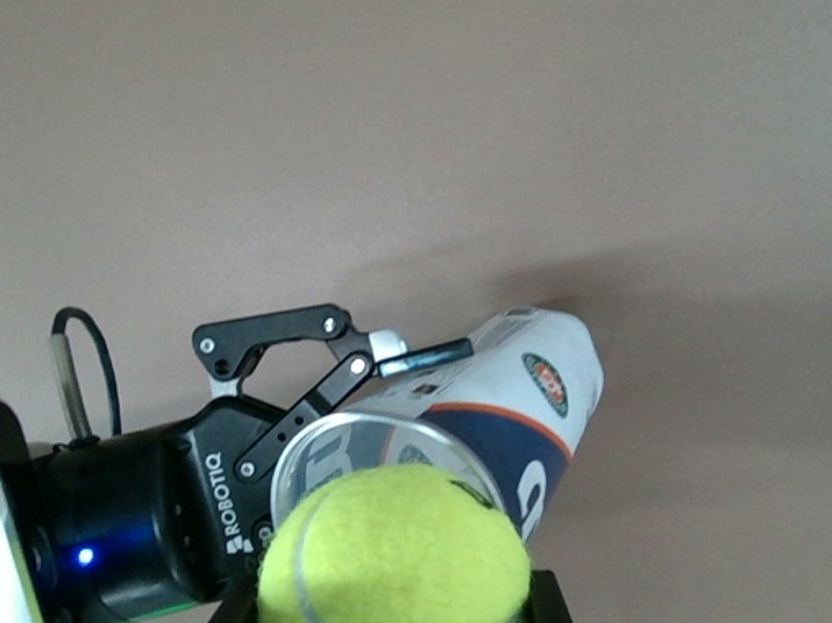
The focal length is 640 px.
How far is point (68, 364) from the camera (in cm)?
26.9
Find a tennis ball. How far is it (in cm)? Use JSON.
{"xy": [396, 572], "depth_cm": 12.7}
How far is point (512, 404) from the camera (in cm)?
21.2
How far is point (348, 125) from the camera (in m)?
0.380
